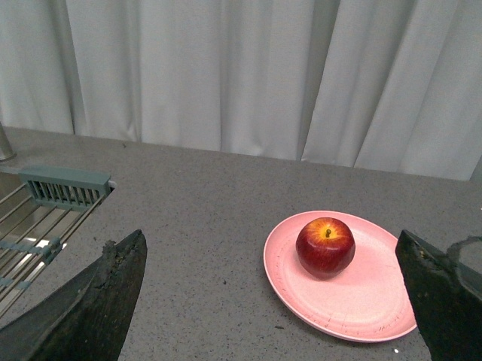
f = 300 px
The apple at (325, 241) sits 40 centimetres from the camera.
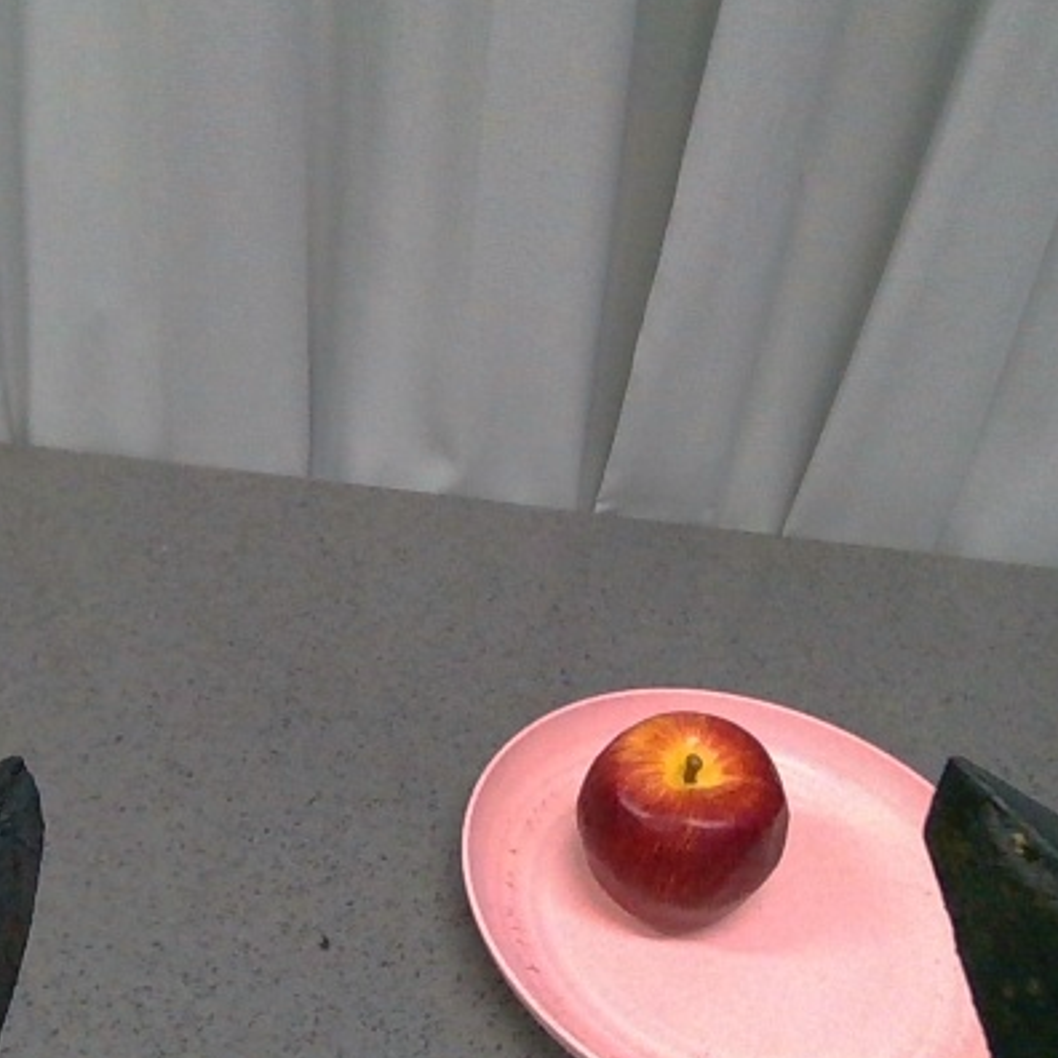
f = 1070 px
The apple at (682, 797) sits 40 centimetres from the camera.
